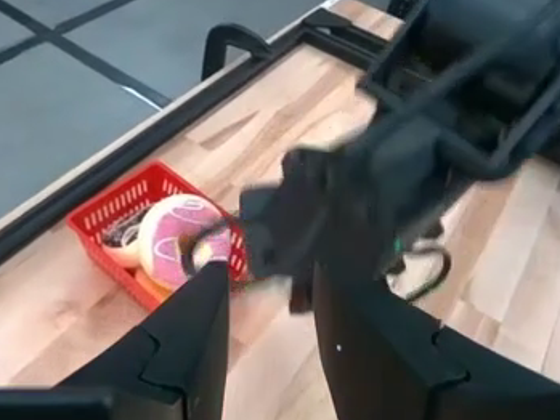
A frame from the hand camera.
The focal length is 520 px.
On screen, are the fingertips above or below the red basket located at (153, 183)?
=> below
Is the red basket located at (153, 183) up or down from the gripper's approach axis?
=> down
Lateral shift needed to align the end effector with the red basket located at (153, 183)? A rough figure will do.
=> left: 86 mm
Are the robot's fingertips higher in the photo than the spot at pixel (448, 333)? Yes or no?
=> yes
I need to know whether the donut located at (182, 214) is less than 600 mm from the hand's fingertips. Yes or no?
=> yes
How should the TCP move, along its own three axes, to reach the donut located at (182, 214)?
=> left: 51 mm / down: 115 mm / forward: 311 mm
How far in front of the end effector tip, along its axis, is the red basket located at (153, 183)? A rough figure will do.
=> about 382 mm
